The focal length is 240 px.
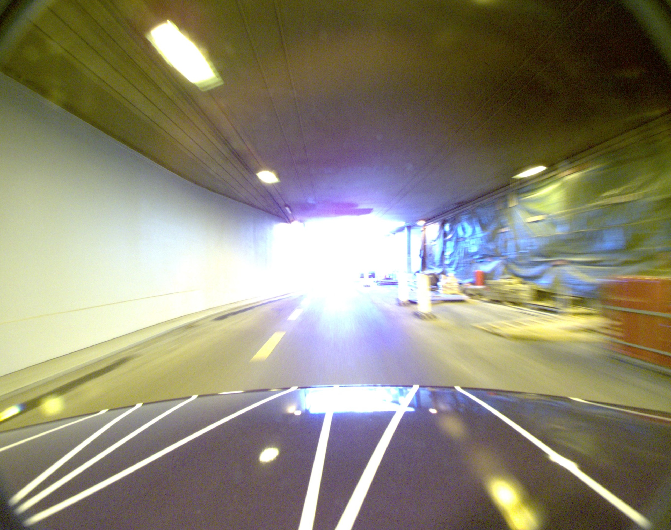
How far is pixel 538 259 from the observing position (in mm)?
7961

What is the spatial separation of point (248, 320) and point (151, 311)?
100 inches

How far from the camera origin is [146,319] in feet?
19.5

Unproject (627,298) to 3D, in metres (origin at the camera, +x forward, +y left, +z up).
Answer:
(3.26, -4.02, -0.43)

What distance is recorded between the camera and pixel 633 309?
3234 millimetres

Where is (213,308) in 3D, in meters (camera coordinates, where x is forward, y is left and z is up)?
(8.75, 4.56, -1.50)

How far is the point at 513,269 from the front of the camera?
29.6 ft

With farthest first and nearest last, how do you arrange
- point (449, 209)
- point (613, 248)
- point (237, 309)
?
point (449, 209) → point (237, 309) → point (613, 248)

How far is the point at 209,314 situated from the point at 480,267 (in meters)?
11.6

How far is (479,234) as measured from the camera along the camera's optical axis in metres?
11.0

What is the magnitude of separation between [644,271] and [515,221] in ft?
13.3

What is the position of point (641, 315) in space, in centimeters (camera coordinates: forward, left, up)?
(317, -410, -64)

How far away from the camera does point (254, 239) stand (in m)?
11.3

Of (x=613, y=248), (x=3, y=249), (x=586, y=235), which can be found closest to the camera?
(x=3, y=249)

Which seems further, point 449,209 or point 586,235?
point 449,209

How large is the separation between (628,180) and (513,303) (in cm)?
408

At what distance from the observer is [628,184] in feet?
18.5

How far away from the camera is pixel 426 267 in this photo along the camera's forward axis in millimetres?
16670

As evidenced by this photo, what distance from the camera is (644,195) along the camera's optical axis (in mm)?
5317

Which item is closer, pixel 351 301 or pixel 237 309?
pixel 237 309

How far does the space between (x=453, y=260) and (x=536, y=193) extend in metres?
5.56

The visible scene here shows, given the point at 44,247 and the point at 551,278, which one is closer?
the point at 44,247

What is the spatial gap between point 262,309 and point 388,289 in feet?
27.5
